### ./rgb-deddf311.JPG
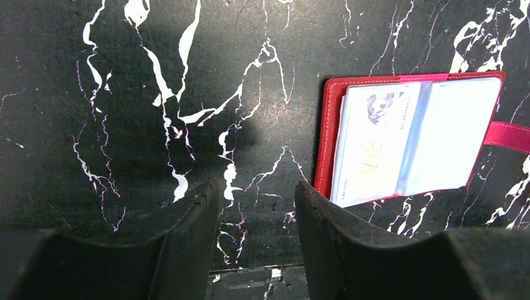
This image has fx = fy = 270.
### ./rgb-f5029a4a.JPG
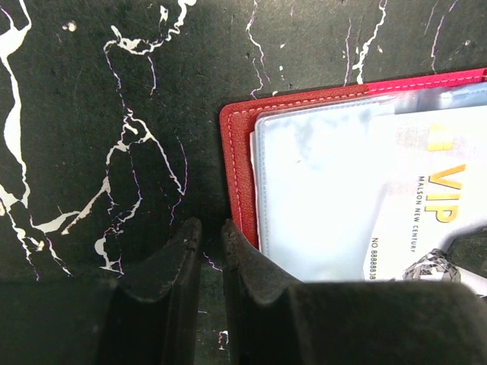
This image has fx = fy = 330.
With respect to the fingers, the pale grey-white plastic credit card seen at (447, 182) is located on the right.
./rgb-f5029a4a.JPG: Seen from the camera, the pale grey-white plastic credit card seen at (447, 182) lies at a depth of 5 inches.
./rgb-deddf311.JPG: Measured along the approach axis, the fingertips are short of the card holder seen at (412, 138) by 2 inches.
